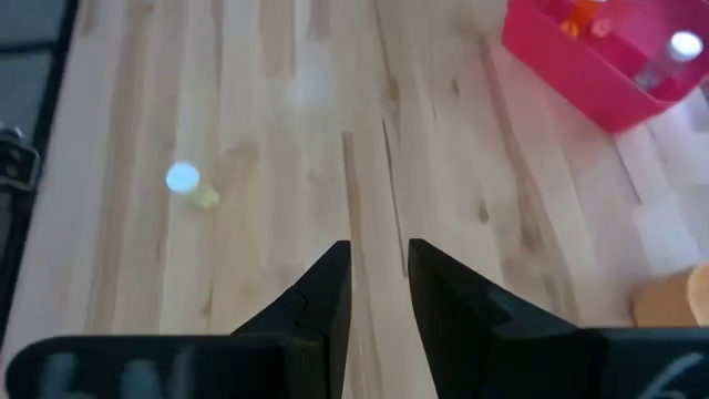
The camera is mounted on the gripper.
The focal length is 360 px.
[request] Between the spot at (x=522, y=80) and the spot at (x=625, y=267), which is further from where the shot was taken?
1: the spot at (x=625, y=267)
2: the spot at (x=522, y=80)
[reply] 2
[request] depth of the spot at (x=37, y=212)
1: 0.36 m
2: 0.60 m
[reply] 1
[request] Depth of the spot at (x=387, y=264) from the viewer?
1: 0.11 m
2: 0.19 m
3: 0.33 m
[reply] 3
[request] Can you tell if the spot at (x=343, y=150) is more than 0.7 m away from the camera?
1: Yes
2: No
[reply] 2
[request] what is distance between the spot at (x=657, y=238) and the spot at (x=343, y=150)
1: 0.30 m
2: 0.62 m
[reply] 1
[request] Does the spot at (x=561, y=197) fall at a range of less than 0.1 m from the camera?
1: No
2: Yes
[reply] 1
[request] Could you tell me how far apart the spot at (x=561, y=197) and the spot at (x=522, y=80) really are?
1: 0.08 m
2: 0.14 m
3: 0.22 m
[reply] 2
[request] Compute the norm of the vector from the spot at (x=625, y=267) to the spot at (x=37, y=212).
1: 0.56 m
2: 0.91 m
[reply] 1
